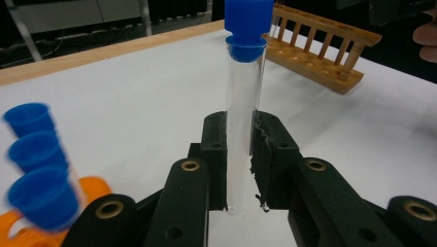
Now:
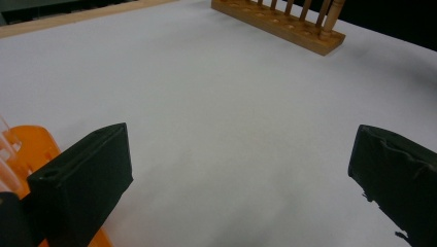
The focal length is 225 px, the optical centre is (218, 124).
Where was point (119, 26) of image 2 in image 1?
[149, 62]
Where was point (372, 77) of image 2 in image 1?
[392, 118]
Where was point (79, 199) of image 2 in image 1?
on the gripper
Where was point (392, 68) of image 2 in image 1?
[411, 108]
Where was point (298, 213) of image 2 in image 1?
out of view
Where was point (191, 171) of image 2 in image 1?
[226, 216]
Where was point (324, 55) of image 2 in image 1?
[343, 94]
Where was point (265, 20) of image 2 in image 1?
[285, 57]
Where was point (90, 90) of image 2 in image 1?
[128, 129]
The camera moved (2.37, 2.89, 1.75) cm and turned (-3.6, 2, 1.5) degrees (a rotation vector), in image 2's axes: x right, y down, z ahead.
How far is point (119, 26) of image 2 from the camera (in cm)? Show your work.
Match in image 1: (149, 62)
Lens distortion: small
With the camera's turn undone = (149, 62) rotated by (3.6, -2, -1.5) degrees = (137, 48)
Shift in y = 48 - 26 = 22 px
Pixels from centre = 48 - 124 = -76 px
Depth = (focal length · move down - pixels from centre · move ahead) / shift = (225 · 2.89 - (-76) · 1.75) / 22 = (650.25 - (-133)) / 22 = 783.25 / 22 = 35.6 cm
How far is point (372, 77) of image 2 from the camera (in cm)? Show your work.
Match in image 1: (392, 118)
Lens distortion: small
With the camera's turn undone = (392, 118) rotated by (3.6, -2, -1.5) degrees = (380, 100)
Shift in y = 100 - 77 = 23 px
Pixels from centre = 100 - 124 = -24 px
Depth = (focal length · move down - pixels from centre · move ahead) / shift = (225 · 2.89 - (-24) · 1.75) / 23 = (650.25 - (-42)) / 23 = 692.25 / 23 = 30.1 cm
